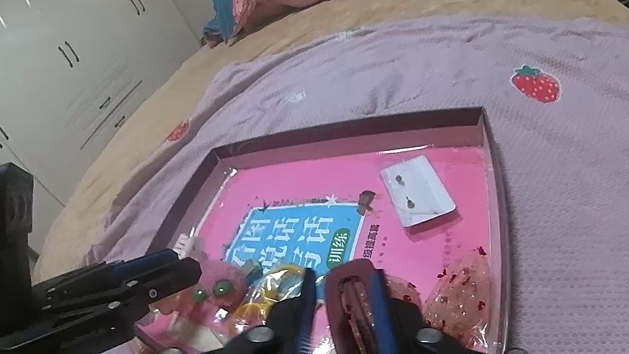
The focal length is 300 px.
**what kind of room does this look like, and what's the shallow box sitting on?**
It looks like a bedroom, with the box on a lilac blanket spread over a bed.

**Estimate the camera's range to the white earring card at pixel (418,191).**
Approximately 21.4 cm.

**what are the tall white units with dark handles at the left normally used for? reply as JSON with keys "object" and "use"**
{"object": "white cabinets", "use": "storing clothes and household items"}

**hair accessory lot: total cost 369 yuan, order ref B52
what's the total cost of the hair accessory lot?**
The lot costs 369 yuan in total.

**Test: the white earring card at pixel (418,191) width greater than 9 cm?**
No.

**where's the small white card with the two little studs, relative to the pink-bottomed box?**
inside the box

